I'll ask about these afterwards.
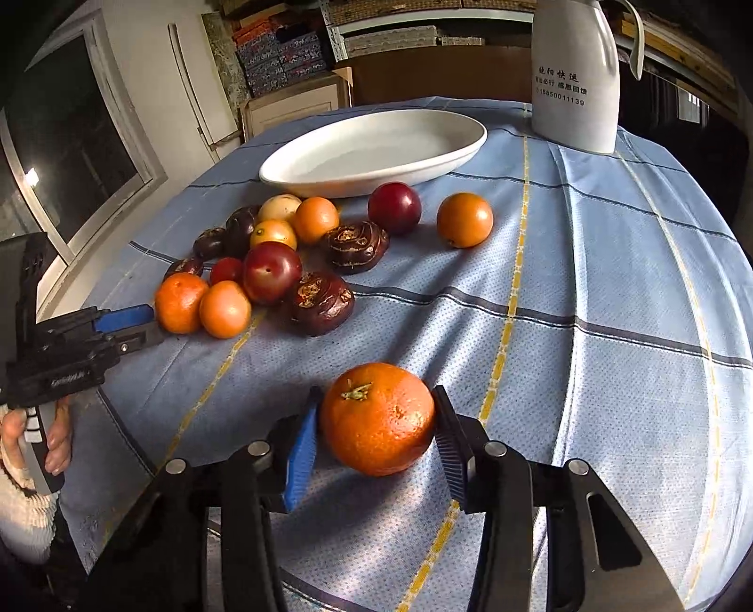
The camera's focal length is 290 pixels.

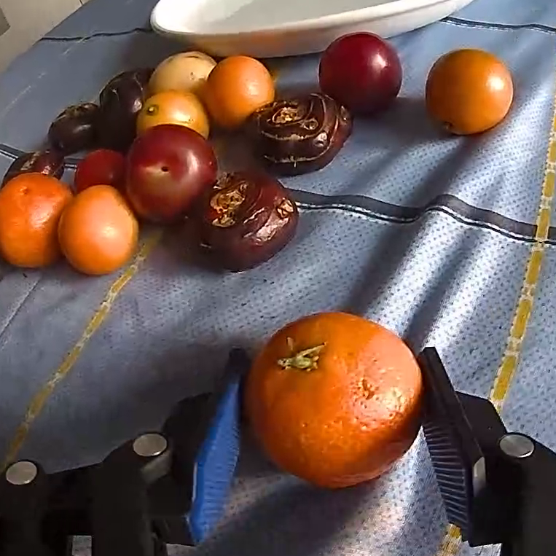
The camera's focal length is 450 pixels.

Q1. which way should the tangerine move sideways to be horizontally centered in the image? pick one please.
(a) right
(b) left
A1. a

